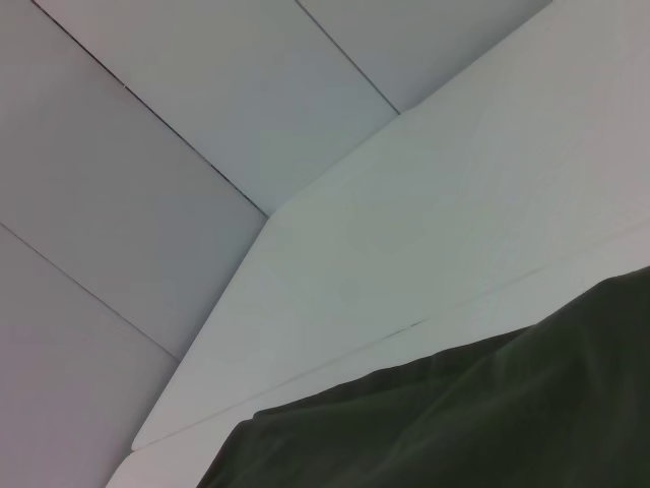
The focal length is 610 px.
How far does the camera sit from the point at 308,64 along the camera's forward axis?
1.027 meters

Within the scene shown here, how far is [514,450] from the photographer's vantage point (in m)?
0.333

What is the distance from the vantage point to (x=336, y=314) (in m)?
0.667

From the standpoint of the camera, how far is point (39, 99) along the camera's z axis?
1072 mm

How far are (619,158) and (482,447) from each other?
24.7cm

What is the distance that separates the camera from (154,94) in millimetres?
1183

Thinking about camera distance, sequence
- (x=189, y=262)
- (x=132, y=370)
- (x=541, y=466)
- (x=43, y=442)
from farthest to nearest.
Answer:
(x=189, y=262)
(x=132, y=370)
(x=43, y=442)
(x=541, y=466)

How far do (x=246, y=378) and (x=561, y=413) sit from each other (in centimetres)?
48.3

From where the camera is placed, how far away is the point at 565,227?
451 mm

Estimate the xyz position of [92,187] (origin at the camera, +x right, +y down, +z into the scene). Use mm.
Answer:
(-413, -101, 1076)

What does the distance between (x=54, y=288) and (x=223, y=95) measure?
446 millimetres

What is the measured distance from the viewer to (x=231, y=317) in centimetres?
99.7

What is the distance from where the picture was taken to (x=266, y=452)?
564mm

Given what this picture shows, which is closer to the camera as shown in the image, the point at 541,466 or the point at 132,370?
the point at 541,466

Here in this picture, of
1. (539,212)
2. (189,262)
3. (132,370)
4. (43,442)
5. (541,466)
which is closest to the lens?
(541,466)

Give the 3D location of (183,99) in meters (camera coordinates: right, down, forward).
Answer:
(-0.278, -0.277, 1.168)

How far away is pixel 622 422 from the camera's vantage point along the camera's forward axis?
29.0cm

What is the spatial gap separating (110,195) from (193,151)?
0.700ft

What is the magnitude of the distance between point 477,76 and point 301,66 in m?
0.312

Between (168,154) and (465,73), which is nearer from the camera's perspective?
(465,73)

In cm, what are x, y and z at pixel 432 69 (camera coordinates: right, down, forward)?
(15.9, -27.5, 96.5)

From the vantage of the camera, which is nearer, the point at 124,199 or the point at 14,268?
the point at 14,268

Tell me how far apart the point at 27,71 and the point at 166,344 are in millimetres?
530
